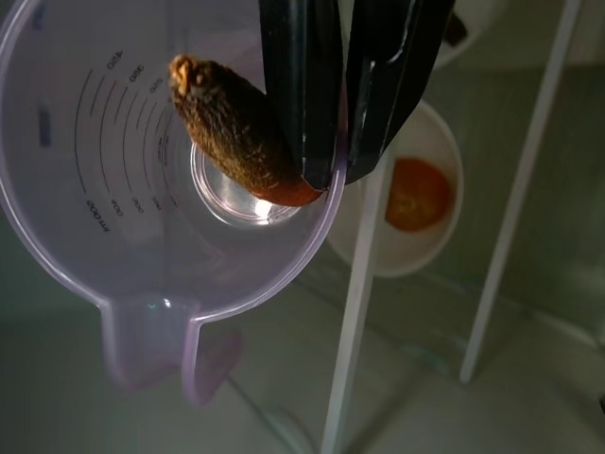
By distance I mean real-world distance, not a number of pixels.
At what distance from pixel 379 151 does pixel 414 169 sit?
0.27 metres

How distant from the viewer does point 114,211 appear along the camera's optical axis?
14.0cm

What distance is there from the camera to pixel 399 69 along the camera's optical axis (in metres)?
0.06

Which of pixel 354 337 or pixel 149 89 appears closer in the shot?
pixel 149 89

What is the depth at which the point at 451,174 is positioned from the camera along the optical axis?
31.4 cm

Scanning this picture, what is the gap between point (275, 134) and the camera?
0.09 metres

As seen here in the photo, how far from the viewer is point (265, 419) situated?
11.17 inches

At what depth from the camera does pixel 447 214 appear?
1.047ft

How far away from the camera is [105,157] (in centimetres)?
13.7

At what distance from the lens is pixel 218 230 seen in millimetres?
163

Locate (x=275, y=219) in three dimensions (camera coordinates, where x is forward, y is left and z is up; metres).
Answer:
(0.149, 0.010, 0.006)

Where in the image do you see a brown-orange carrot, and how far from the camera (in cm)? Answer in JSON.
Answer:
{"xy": [232, 128], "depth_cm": 8.4}

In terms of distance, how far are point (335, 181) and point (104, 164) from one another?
0.10 meters

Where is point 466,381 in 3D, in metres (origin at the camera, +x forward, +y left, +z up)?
(0.345, -0.153, -0.137)

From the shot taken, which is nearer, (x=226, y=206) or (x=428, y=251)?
(x=226, y=206)

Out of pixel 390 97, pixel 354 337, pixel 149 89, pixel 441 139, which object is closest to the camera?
pixel 390 97

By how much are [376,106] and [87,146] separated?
107mm
